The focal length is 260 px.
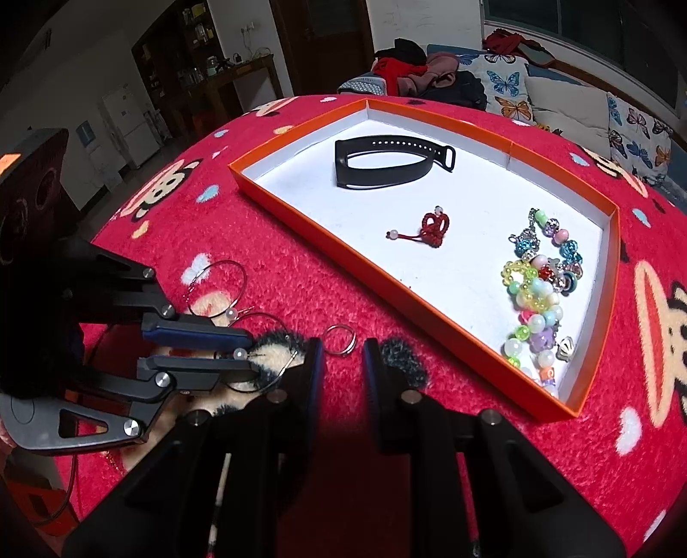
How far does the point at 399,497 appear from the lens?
83 millimetres

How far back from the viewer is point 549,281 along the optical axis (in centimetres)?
12.3

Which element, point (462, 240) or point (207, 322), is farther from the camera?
point (462, 240)

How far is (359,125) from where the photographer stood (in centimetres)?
28.1

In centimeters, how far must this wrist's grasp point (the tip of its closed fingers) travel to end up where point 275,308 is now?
5.1

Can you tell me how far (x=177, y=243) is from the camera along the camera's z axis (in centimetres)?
20.9

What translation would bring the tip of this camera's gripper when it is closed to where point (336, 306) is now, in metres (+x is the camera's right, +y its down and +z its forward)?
(-0.006, -0.022, 0.016)

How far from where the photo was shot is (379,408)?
78 mm

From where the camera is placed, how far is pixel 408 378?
118 mm

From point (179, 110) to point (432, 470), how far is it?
2.834 m

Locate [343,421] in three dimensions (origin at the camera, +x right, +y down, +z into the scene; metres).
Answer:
(-0.001, 0.065, 0.109)

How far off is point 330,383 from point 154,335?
0.091 metres

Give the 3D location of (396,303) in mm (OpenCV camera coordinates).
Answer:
(26, 12, 130)

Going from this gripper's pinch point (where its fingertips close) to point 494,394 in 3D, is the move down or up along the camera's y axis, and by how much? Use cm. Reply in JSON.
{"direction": "down", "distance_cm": 2.0}

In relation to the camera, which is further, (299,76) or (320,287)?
(299,76)

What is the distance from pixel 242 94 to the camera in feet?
7.317

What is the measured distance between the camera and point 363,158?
0.755 ft

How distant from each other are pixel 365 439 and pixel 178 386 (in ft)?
0.286

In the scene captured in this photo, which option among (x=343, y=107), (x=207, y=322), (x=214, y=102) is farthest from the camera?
(x=214, y=102)

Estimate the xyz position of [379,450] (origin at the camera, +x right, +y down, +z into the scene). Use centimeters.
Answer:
(1.1, 5.2, 6.8)

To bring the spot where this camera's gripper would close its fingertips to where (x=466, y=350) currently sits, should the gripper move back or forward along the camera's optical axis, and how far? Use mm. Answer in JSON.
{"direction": "back", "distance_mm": 27}

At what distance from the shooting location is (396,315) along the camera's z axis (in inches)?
5.43

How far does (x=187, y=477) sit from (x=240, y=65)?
2.542 metres

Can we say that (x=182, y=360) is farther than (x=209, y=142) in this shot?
No

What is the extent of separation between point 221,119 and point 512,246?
7.669ft

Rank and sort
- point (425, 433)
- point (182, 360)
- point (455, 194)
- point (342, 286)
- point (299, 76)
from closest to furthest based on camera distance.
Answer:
point (425, 433)
point (182, 360)
point (342, 286)
point (455, 194)
point (299, 76)

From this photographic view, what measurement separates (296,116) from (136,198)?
298 millimetres
